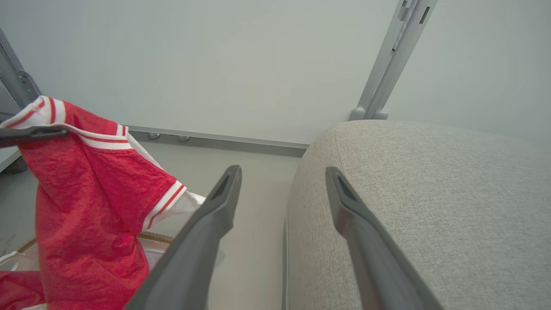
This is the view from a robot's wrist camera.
In this picture, how far from the camera is the surface at column 133, row 209 (cm)? Number only.
25.6
Which one is less deep in the scene, the surface at column 416, row 136 or the surface at column 289, row 67?
surface at column 416, row 136
Depth reading at the surface at column 84, row 272 (cm)? Number only.
24.3
Depth to the surface at column 304, row 164, please. [cm] Number only.
37.4
Tell me the distance from the camera to the surface at column 154, row 84. [cm] Number only.
58.7
